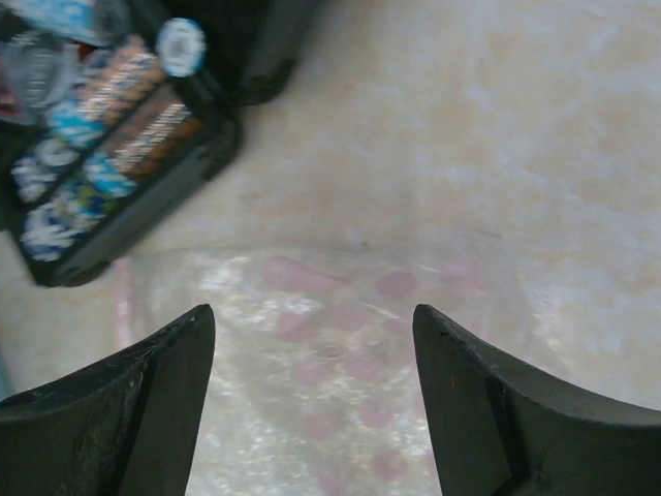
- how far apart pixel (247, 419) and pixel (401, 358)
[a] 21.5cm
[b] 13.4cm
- b
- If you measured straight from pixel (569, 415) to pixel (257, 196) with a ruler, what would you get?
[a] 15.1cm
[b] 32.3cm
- b
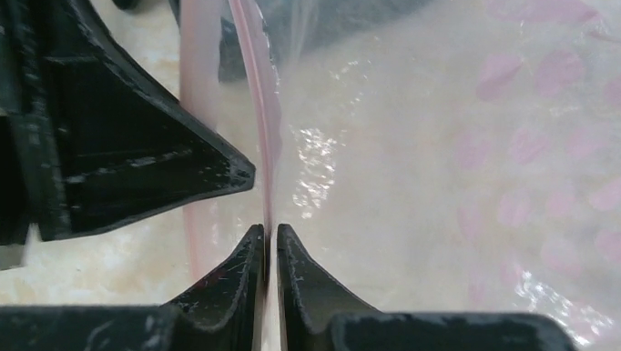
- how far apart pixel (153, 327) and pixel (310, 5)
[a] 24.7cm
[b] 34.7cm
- b
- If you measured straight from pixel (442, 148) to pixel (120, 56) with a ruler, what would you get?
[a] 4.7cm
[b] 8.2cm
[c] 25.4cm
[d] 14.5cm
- c
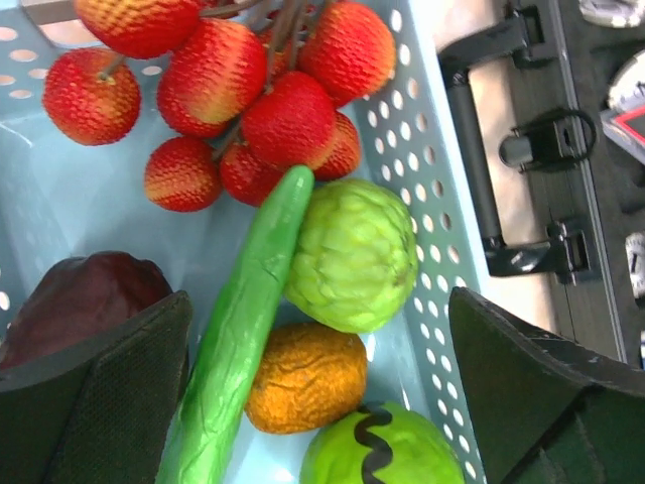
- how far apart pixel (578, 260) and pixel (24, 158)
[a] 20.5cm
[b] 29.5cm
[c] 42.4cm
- b
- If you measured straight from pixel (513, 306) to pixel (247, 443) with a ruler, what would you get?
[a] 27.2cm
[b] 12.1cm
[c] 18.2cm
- c
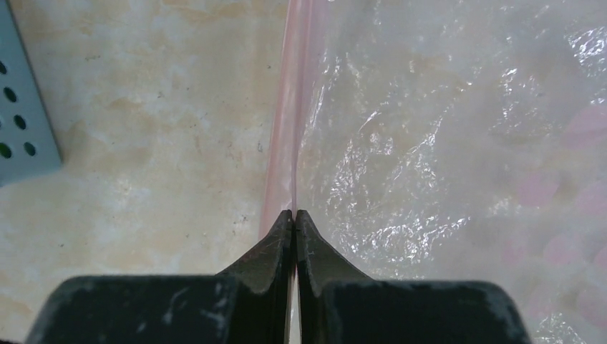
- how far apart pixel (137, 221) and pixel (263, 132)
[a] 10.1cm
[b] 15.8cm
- a
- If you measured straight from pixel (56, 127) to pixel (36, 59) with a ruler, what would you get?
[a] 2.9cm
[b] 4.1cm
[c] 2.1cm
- b
